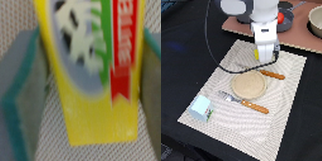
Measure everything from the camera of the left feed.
Seen from the camera, pixel <74, 32> lies at a depth of 2.0 inches.
The estimated distance from pixel <106, 22> to pixel <74, 32> is 0.4 inches.
The direct distance between pixel <92, 107> and pixel <107, 92> works out to 0.3 inches.
The camera's distance to pixel <107, 92> comes out to 2.3 inches.
